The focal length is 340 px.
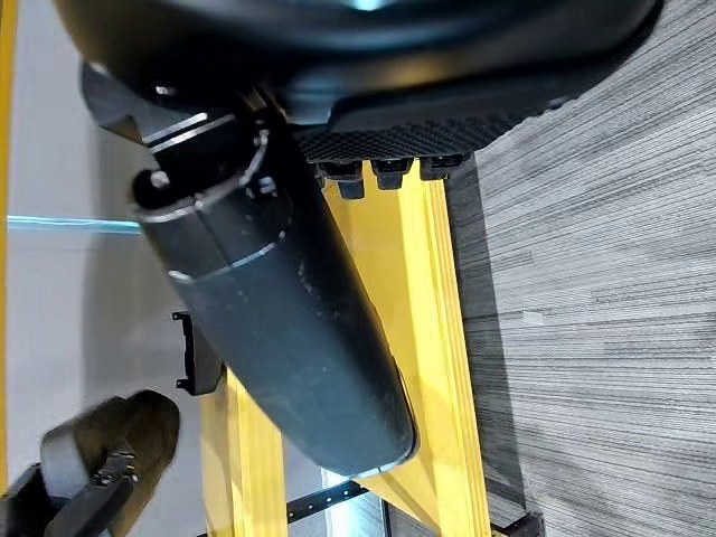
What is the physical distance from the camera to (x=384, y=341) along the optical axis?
90 mm

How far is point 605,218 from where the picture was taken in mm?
610

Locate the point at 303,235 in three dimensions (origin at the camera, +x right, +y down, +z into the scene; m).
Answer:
(-0.010, -0.008, 0.063)

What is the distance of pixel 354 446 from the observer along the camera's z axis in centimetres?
9.2

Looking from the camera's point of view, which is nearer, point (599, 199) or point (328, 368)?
point (328, 368)

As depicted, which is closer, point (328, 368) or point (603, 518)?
point (328, 368)

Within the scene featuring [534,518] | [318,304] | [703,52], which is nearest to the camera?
[318,304]

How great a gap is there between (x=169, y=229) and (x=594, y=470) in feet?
2.693

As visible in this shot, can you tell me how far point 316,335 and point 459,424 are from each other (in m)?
0.659

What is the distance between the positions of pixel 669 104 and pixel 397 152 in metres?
0.708

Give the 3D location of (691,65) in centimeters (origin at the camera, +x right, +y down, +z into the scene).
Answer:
(51.6, -32.7, 50.3)

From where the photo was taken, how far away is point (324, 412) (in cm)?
8.2

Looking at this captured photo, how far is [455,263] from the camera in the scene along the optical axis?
0.899m

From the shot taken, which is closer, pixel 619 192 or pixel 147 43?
pixel 147 43

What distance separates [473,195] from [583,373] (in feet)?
1.525

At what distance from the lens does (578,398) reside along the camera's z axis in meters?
0.646

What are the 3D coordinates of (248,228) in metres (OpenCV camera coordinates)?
(-0.018, -0.008, 0.057)

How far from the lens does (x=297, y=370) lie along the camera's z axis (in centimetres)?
7.3

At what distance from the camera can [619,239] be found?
1.946 ft

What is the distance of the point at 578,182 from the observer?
649mm

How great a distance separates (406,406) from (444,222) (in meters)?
0.652

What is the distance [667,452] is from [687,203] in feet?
1.295

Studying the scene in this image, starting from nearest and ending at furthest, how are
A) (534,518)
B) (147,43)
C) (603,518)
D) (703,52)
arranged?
(147,43) < (703,52) < (603,518) < (534,518)
